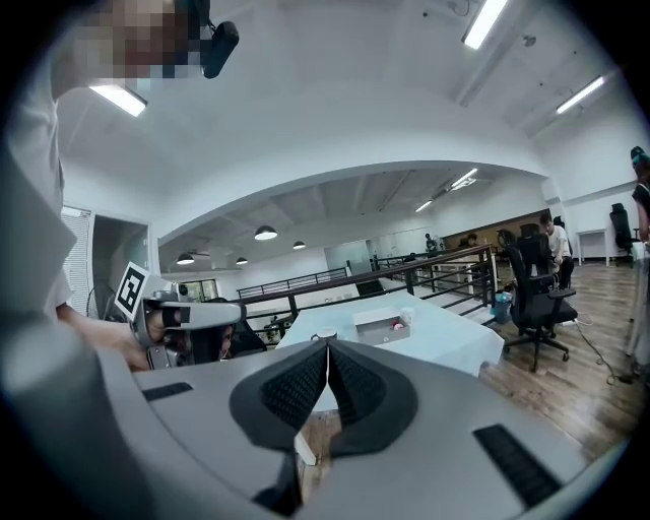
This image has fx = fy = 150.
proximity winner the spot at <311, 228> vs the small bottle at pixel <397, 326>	the small bottle at pixel <397, 326>
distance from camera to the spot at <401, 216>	6.94 m
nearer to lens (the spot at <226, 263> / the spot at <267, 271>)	the spot at <226, 263>
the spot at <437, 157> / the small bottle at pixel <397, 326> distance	2.09 m
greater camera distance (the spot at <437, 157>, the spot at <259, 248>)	the spot at <259, 248>
